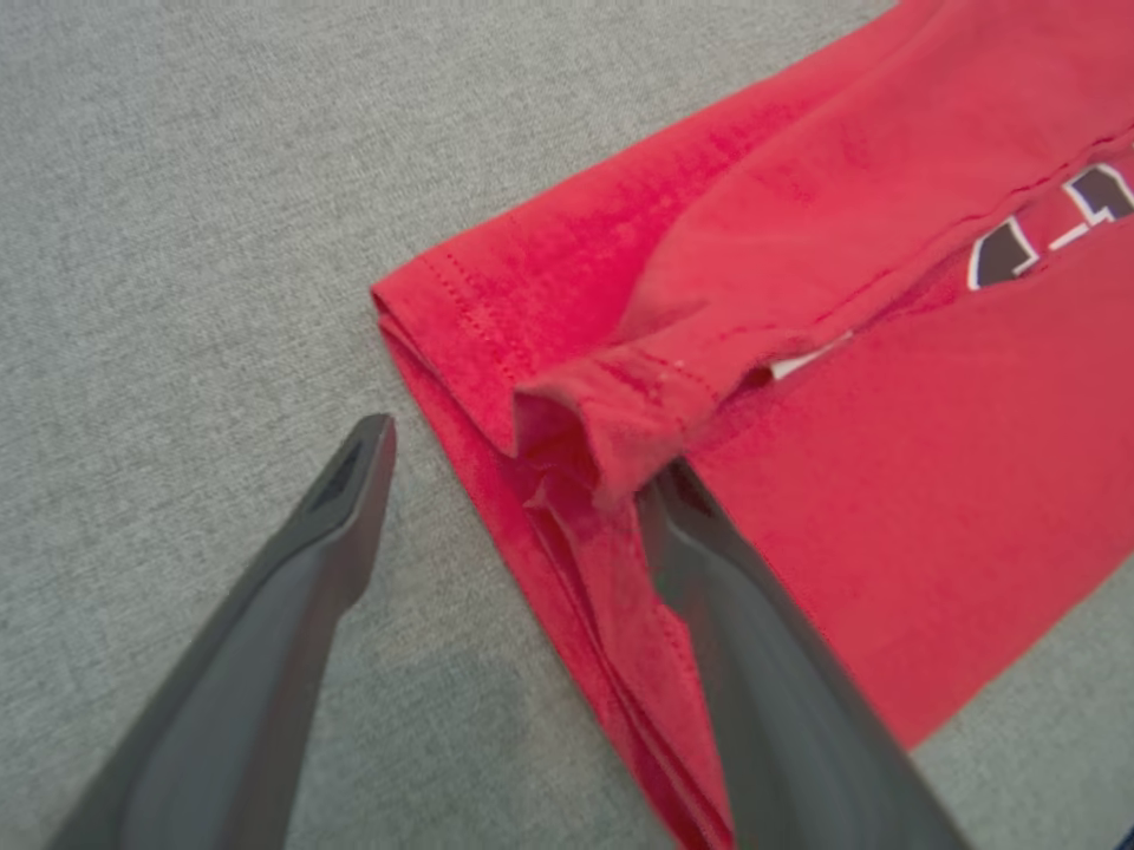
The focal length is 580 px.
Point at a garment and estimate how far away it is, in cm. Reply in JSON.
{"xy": [918, 472], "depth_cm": 12.7}
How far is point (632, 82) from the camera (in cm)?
16.1
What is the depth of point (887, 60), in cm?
14.7
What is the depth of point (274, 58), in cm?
15.6
